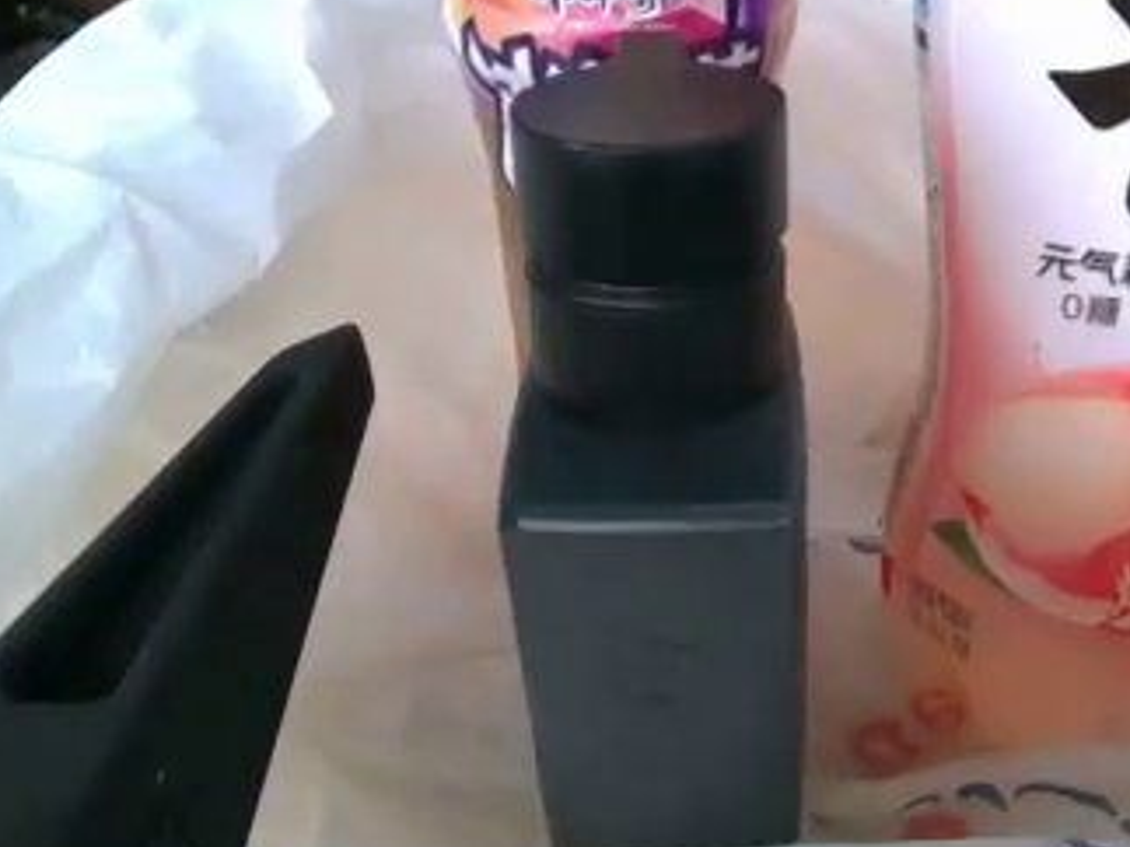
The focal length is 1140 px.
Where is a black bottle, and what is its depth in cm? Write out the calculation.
Pixel: (652, 477)
Endpoints: (509, 451), (802, 451)
Apparent size = 802 - 509 = 293 px
Actual size ≈ 3.1 cm
Depth = focal length · actual size / apparent size = 1140 · 3.1 / 293 = 12.1 cm
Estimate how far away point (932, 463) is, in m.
0.182
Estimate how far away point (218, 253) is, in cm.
18.2
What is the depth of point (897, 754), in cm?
20.0
